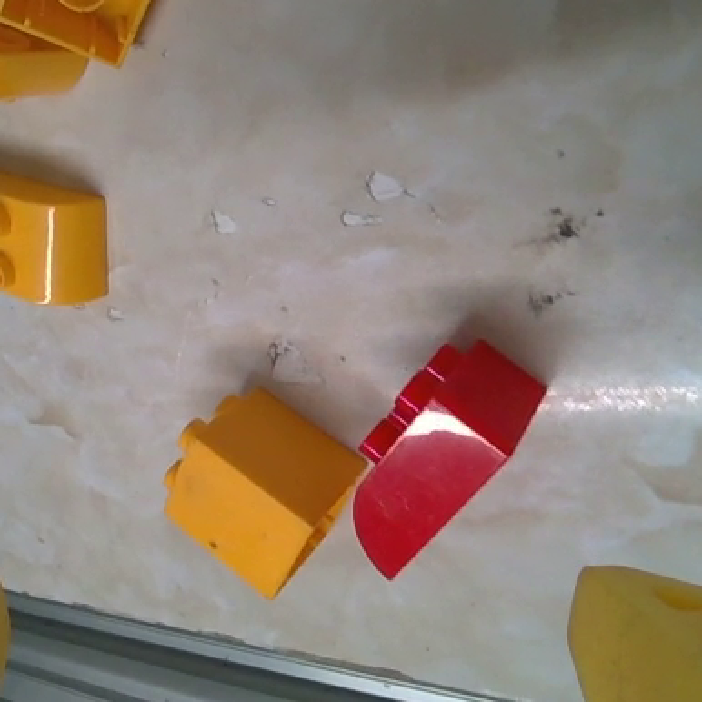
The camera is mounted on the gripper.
Query: The yellow lego at (260, 482) is not as close as the red lego at (455, 424) to which side edge of the photo, left or right?
Result: right
Query: If a robot asked for the item further left, in the camera's view, chose wrongly, which did it take, the red lego at (455, 424) or the yellow lego at (260, 482)?
Result: the red lego
